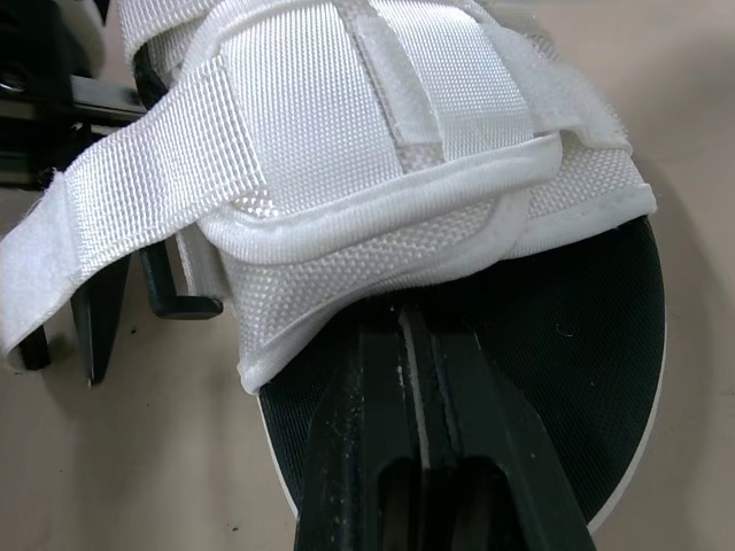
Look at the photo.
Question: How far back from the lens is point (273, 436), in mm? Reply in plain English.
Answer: The depth of point (273, 436) is 98 millimetres.

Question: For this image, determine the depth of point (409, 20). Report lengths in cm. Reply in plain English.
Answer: The z-distance from the camera to point (409, 20) is 8.5 centimetres.

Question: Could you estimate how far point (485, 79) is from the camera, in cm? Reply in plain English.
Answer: The camera sees point (485, 79) at a depth of 8.4 centimetres.

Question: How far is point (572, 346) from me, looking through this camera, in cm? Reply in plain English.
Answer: The distance between the lens and point (572, 346) is 9.3 centimetres.

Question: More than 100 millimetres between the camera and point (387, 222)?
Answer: No

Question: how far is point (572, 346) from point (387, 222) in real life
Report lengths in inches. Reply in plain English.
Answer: Point (387, 222) and point (572, 346) are 1.9 inches apart.

